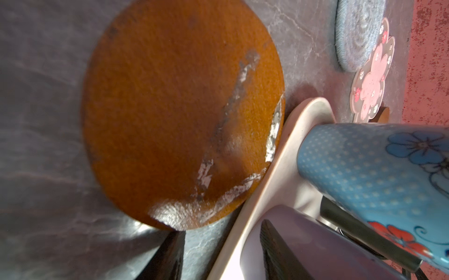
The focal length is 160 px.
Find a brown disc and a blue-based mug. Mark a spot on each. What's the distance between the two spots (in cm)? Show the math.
Brown disc: at (201, 163), depth ≈ 8.2 cm
Blue-based mug: at (378, 167), depth ≈ 10.1 cm
Gap in the image plane ≈ 11.1 cm
Depth gap = 10.1 - 8.2 = 1.9 cm
Distance = √(gap in the image plane² + depth gap²) = √(11.1² + 1.9²) = 11.3 cm
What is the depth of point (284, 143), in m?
0.115
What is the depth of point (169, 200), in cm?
7.8
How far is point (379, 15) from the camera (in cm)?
18.1
